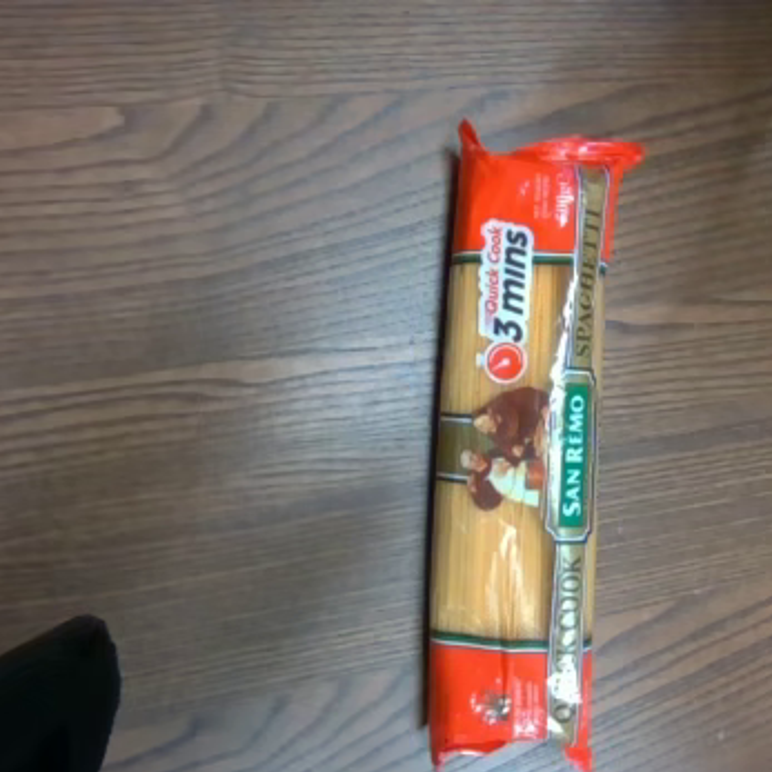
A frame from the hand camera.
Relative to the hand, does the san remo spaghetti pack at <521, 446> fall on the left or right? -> Should be right.
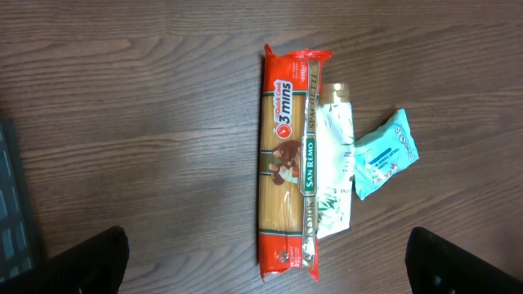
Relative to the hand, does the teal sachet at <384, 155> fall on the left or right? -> Should be right.
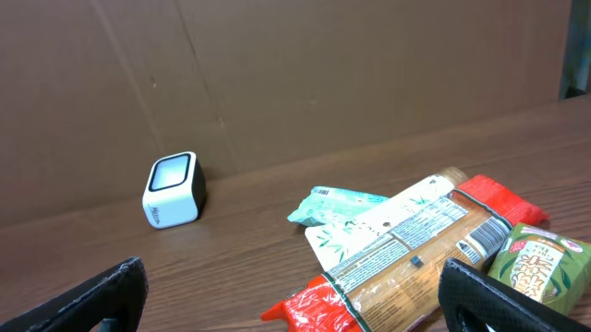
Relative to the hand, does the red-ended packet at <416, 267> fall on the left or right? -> Should be right.
